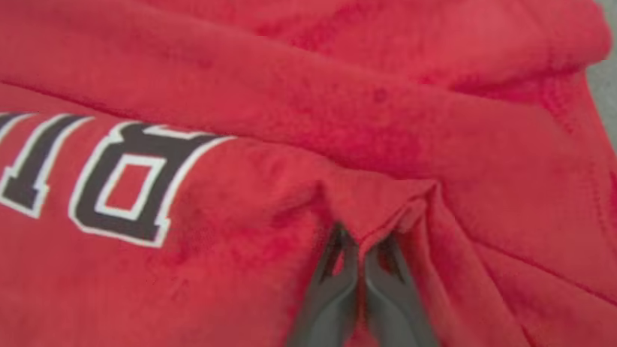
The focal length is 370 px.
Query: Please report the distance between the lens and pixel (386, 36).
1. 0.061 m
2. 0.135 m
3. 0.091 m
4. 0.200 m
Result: 2
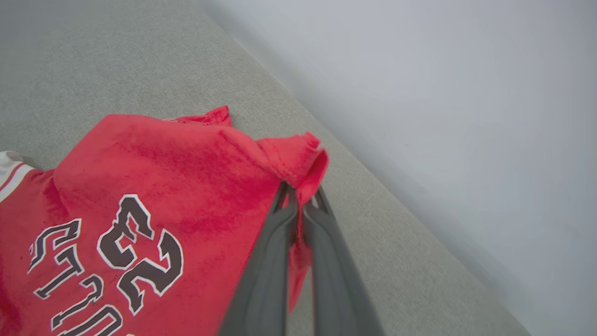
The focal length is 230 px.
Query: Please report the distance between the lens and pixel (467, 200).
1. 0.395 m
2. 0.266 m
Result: 1
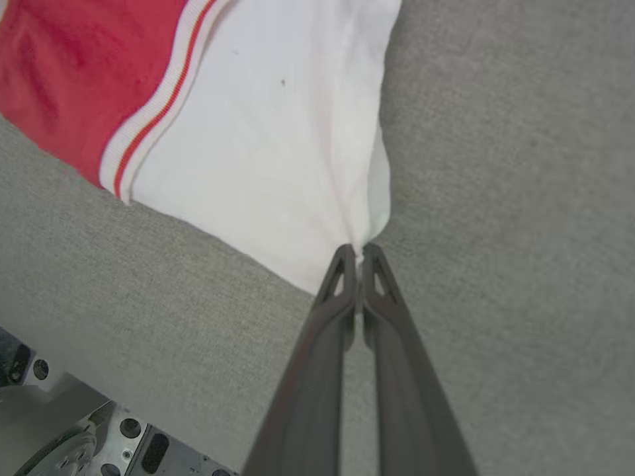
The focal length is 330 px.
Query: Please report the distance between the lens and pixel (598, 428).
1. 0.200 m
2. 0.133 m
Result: 2
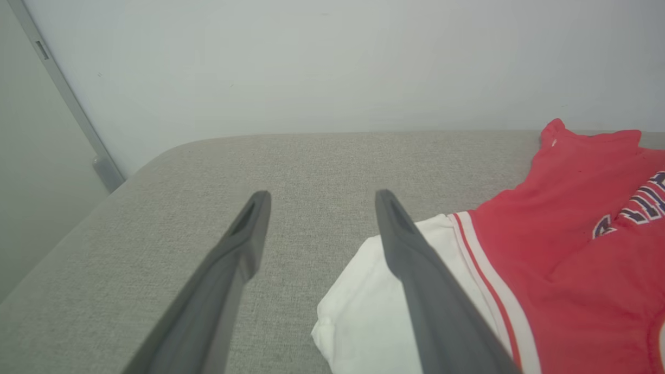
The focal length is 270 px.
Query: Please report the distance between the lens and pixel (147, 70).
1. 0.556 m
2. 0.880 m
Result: 1
